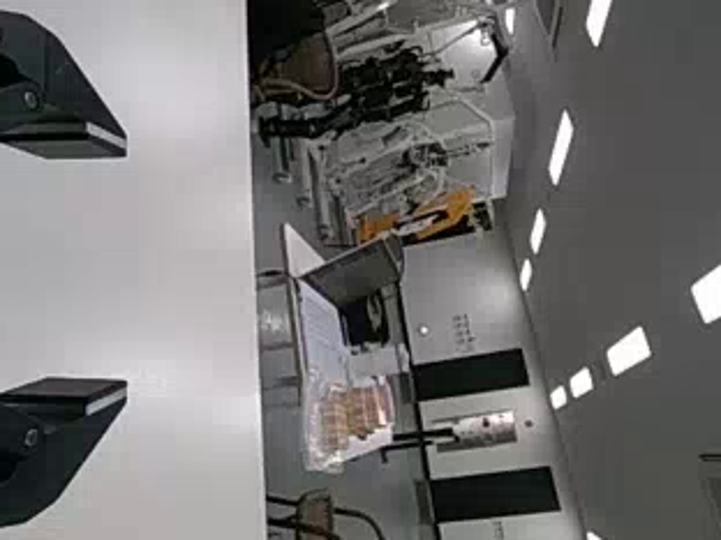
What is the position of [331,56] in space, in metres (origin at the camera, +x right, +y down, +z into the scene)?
(-0.145, -1.047, 2.434)

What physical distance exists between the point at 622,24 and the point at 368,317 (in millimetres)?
3510

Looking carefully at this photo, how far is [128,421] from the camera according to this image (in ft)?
1.197

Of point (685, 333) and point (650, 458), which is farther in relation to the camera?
point (650, 458)

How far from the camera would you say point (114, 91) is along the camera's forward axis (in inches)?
17.49

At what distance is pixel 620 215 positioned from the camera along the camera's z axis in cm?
463.6

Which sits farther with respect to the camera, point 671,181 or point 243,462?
point 671,181

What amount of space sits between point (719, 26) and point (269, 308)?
301.9cm

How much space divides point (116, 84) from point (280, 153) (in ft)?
11.380

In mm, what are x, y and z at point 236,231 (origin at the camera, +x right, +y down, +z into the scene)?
(-160, -49, 639)

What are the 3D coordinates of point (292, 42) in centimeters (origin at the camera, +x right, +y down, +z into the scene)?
(-30.1, -99.5, 216.4)

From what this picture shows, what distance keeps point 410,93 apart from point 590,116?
7.986 ft

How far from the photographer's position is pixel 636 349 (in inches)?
189.03

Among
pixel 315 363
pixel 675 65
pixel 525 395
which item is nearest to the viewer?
pixel 315 363

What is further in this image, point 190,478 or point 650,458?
point 650,458

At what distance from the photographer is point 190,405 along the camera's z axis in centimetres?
45.3

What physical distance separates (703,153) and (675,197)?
49.9 cm

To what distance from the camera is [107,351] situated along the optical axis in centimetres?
35.4

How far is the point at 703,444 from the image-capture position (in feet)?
12.700

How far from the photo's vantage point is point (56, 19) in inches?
15.18

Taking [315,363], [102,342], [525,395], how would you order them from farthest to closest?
[525,395]
[315,363]
[102,342]

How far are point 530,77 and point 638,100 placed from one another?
3.052 m

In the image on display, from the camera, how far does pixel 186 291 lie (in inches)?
19.24
